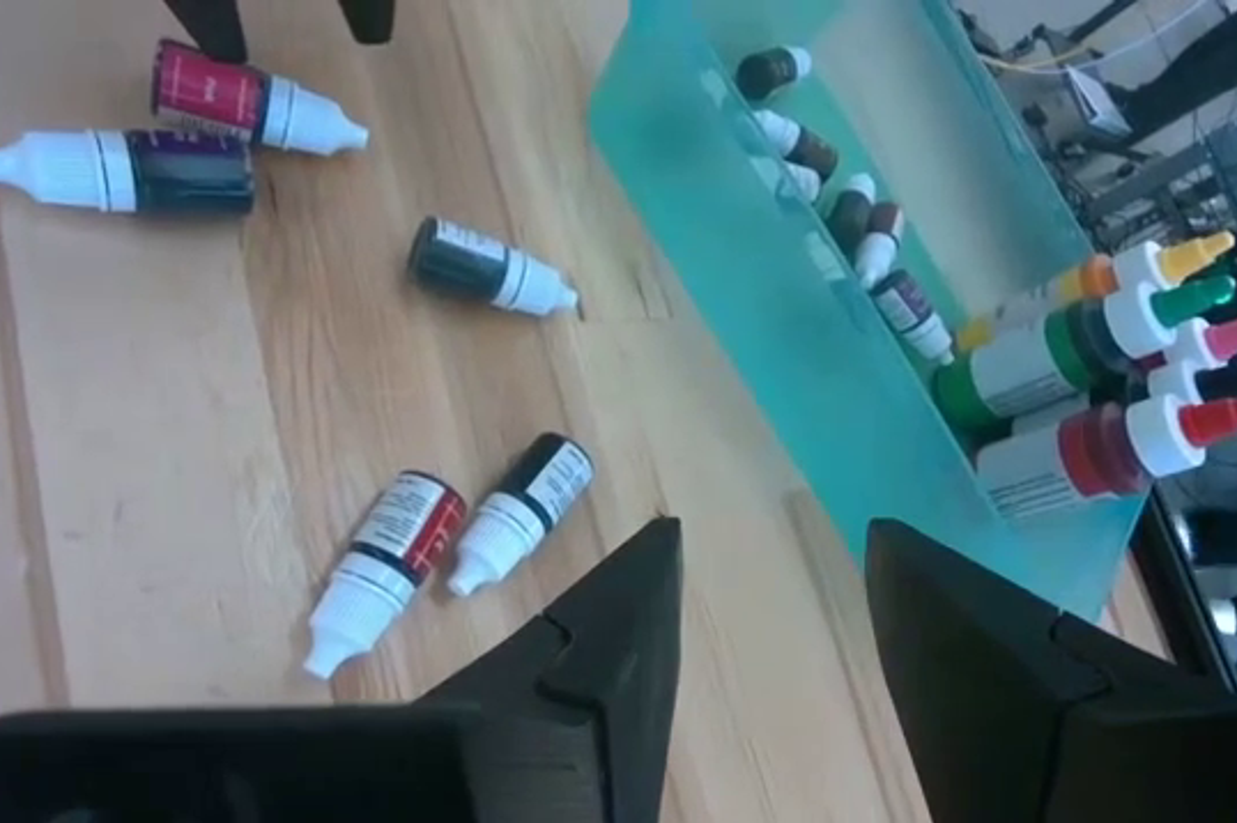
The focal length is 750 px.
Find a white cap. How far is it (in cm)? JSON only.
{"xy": [311, 127], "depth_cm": 19.5}
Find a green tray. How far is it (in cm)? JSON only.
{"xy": [897, 95], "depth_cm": 37.6}
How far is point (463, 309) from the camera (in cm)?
21.9
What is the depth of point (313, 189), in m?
0.20
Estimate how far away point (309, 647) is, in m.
0.17
